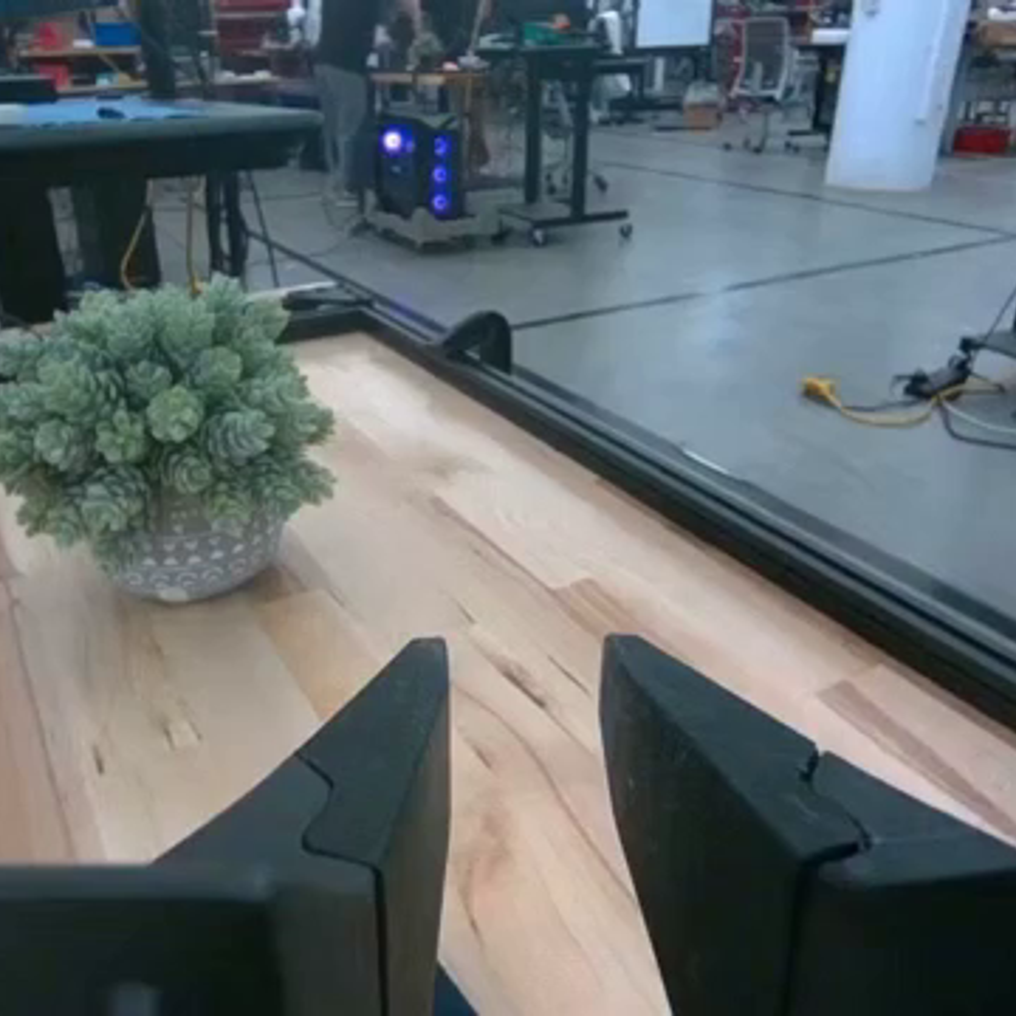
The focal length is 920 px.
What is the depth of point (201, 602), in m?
0.430
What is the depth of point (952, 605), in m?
0.402
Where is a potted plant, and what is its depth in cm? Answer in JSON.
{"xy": [148, 419], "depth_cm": 35.3}
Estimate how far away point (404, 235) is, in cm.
445.8
